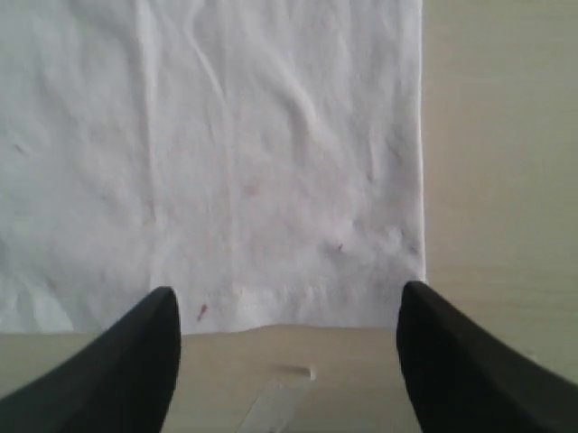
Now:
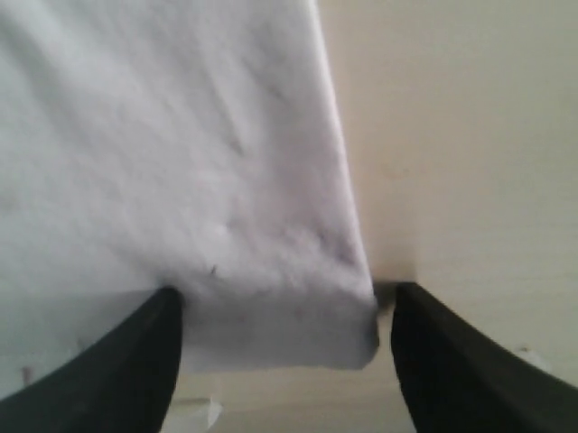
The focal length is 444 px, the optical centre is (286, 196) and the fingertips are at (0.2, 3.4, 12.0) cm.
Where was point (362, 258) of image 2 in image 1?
[423, 251]
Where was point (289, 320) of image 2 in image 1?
[373, 289]
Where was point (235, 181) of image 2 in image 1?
[364, 197]
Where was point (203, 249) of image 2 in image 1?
[338, 233]
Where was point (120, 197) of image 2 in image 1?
[307, 196]
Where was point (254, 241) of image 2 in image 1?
[366, 232]
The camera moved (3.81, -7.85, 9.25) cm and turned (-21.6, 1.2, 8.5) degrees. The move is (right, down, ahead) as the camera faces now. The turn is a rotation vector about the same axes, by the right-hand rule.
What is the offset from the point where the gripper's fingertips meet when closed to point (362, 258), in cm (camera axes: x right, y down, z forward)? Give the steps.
Match in image 1: (423, 251)
Lens distortion: small
Without the rotation = (423, 251) rotated by (21.6, -1.2, -8.5) degrees = (411, 60)
Disparity in y = 60 - 258 = -198 px
Pixels from centre = 60 - 196 = -136 px
Depth = (focal length * move down - pixels from centre * move ahead) / disparity = (444 * (-7.85) - (-136) * 9.25) / (-198) = (-3485.4 - (-1258)) / (-198) = -2227.4 / (-198) = 11.2 cm
Right of the camera = (x - centre x) * depth / focal length = (362 - 286) * 11.2 / 444 = 1.9 cm
Down from the camera = (y - centre y) * depth / focal length = (258 - 196) * 11.2 / 444 = 1.6 cm
From the fingertips = (right, down, depth) - fingertips = (1.9, 1.6, 11.2) - (0.2, 3.4, 12.0) = (1.7, -1.8, -0.8) cm
Is that point where the fingertips would close? no
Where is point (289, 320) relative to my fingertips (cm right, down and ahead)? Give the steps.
Match in image 1: (373, 289)
Lens distortion: small
Without the rotation = (373, 289) rotated by (21.6, -1.2, -8.5) degrees = (363, 107)
Disparity in y = 107 - 320 = -213 px
Pixels from centre = 107 - 196 = -89 px
Depth = (focal length * move down - pixels from centre * move ahead) / disparity = (444 * (-7.85) - (-89) * 9.25) / (-213) = (-3485.4 - (-823.25)) / (-213) = -2662.15 / (-213) = 12.5 cm
Right of the camera = (x - centre x) * depth / focal length = (289 - 286) * 12.5 / 444 = 0.1 cm
Down from the camera = (y - centre y) * depth / focal length = (320 - 196) * 12.5 / 444 = 3.5 cm
From the fingertips = (right, down, depth) - fingertips = (0.1, 3.5, 12.5) - (0.2, 3.4, 12.0) = (-0.1, 0.1, 0.5) cm
Is that point where the fingertips would close? yes
